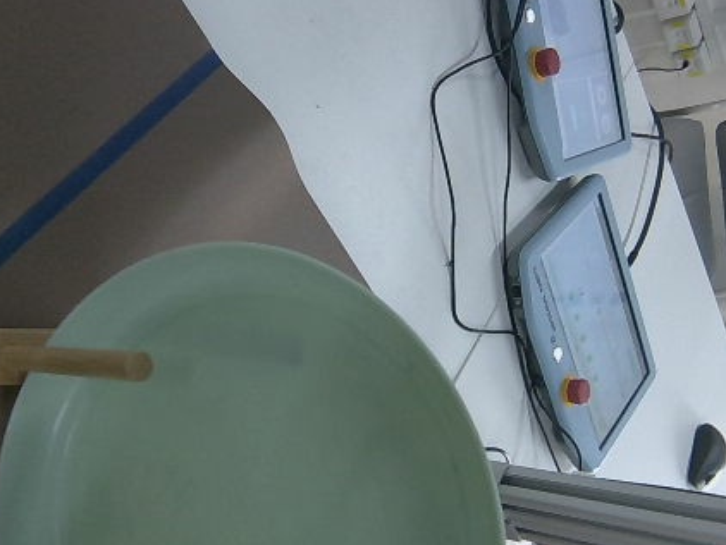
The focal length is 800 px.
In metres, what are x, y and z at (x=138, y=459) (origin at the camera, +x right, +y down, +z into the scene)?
(-0.079, 0.066, 0.280)

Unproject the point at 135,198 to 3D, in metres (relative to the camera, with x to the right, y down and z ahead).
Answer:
(-0.116, -0.038, 0.413)

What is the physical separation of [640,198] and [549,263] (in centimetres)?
30.3

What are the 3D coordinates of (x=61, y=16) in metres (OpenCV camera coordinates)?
(-0.143, -0.122, 0.388)

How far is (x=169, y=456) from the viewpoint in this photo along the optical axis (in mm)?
276

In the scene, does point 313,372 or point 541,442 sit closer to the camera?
point 313,372

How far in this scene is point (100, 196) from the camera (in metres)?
0.399

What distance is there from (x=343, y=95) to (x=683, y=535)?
419 millimetres

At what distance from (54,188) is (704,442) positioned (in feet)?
3.597

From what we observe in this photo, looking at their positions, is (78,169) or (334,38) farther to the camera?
(334,38)

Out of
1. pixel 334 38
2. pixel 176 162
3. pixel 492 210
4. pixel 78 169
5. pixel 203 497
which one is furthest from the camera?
pixel 492 210

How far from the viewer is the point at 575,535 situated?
0.565 metres

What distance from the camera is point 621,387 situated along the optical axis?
38.11 inches

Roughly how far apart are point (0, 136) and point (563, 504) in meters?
0.425

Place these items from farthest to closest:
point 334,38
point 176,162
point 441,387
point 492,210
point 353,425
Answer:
point 492,210 → point 334,38 → point 176,162 → point 353,425 → point 441,387

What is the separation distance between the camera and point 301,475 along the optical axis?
0.258 meters

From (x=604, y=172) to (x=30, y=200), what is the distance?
2.584 ft

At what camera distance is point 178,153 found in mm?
431

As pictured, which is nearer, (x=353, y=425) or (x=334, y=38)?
(x=353, y=425)

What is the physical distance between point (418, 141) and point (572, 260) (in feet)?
0.850

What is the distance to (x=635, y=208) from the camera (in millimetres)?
1068

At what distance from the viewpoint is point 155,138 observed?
422 mm

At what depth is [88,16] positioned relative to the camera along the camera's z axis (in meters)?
0.399
